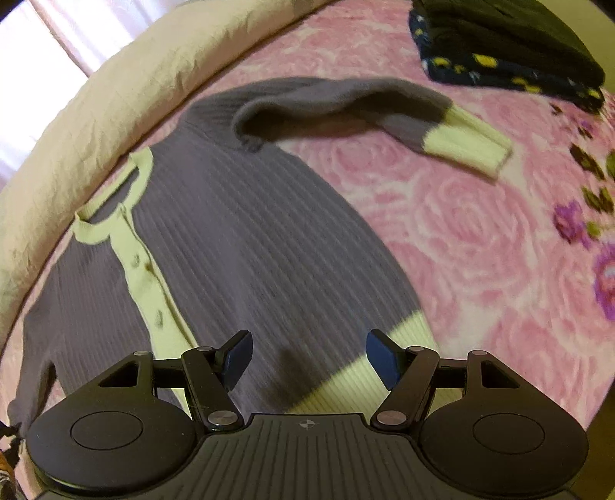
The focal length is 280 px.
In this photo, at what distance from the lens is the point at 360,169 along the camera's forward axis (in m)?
0.28

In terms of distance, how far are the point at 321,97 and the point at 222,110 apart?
0.16 m

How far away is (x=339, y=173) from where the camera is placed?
28.5 centimetres

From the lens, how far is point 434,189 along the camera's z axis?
0.821 feet

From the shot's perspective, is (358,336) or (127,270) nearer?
(358,336)

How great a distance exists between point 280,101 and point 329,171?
0.316ft

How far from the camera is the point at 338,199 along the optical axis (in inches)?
10.22

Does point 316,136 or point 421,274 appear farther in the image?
point 316,136

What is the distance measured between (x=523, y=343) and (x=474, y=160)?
6.93 inches

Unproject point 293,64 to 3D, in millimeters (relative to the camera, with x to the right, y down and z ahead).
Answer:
(-21, -351, 414)

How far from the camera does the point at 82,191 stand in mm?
416

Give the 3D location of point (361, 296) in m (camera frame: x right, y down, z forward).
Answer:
(0.043, 0.023, 0.218)

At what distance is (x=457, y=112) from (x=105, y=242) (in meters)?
0.49

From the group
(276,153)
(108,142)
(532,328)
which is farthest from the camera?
(108,142)

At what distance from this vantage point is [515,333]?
18.2 centimetres

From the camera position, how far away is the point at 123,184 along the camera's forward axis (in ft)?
1.35

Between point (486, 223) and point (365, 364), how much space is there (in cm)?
16.4

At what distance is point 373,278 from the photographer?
0.22 metres

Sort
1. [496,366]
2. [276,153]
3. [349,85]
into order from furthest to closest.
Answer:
[276,153] → [349,85] → [496,366]

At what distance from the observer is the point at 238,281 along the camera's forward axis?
0.825 ft

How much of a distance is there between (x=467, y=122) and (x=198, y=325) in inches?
13.40

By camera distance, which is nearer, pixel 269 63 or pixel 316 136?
pixel 316 136

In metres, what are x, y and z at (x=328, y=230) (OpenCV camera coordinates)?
(0.019, -0.031, 0.248)
